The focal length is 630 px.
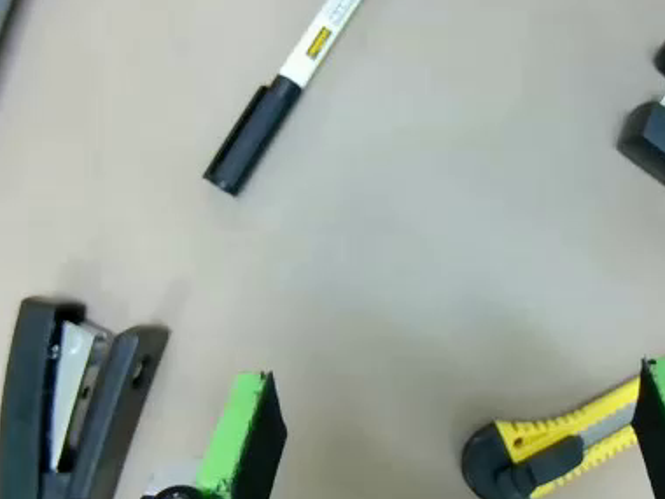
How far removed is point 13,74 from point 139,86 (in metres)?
0.064

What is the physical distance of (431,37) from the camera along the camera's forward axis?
25.4 centimetres

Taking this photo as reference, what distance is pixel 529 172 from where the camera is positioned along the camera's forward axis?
25.0 centimetres

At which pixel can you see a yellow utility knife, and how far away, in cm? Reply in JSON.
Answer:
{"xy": [613, 417], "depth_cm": 24.3}

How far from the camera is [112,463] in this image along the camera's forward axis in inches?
9.35

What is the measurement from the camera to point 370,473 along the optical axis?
0.245m

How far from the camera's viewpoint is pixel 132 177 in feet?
0.831

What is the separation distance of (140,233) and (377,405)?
116mm

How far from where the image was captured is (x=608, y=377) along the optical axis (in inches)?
9.64

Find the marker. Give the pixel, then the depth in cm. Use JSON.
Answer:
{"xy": [307, 49], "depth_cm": 24.5}

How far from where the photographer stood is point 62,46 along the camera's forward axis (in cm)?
25.7

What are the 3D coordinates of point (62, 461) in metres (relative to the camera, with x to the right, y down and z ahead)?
(-0.109, 0.084, 0.230)

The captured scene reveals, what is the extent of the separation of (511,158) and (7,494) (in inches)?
9.93

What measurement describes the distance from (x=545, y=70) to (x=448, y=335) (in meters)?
0.118

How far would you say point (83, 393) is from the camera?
0.233m

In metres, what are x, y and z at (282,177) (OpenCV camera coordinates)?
(-0.020, -0.028, 0.252)
